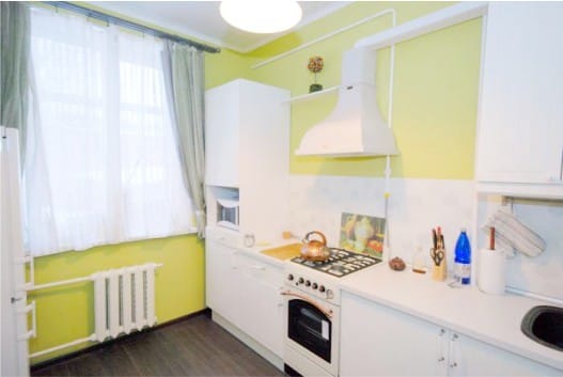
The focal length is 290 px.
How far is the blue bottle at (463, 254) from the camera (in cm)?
165.6
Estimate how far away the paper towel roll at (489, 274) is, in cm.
150.7
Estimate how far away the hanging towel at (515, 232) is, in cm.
151.2
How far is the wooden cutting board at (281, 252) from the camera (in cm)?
231.0
